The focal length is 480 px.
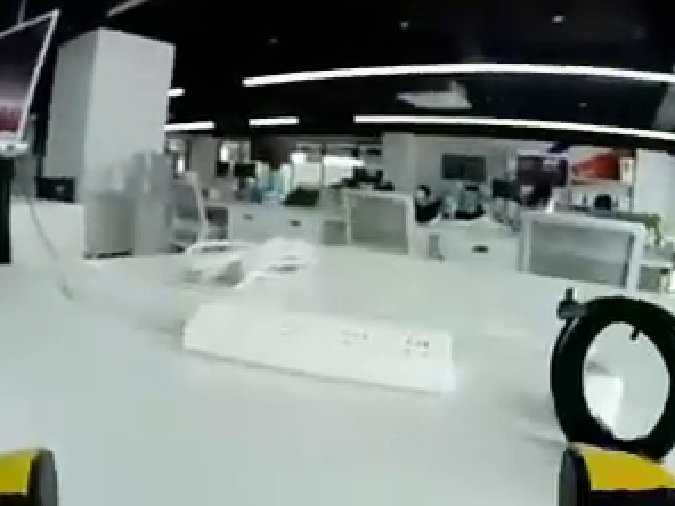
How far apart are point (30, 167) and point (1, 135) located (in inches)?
205.56

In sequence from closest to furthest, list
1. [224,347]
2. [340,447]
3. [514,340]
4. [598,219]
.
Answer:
1. [340,447]
2. [224,347]
3. [514,340]
4. [598,219]

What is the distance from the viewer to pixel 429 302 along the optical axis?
25.87 inches

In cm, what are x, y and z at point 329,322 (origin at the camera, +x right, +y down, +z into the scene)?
(-0.6, 5.4, 37.5)

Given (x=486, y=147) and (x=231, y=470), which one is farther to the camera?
(x=486, y=147)

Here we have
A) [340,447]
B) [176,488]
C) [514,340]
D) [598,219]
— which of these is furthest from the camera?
[598,219]

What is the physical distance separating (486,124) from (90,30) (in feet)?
15.089

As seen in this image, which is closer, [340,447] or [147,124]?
[340,447]

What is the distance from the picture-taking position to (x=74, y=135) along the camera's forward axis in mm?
4266

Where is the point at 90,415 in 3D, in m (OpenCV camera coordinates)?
(-0.148, 0.099, 0.251)

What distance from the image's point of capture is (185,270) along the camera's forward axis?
2.129 ft

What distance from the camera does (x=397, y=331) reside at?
0.364 metres

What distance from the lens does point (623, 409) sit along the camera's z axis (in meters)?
0.324

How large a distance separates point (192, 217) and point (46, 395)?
3448 millimetres

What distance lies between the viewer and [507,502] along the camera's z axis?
21.1 centimetres

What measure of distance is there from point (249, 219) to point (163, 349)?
293.6cm

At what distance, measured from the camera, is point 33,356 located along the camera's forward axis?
1.019ft

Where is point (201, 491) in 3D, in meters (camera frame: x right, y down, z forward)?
(-0.063, 0.115, 0.204)

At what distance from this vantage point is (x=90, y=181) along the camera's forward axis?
4.218 meters

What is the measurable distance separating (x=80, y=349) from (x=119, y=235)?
4.474m

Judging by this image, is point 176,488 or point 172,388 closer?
point 176,488

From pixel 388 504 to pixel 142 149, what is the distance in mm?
5001

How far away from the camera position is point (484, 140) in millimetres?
5193
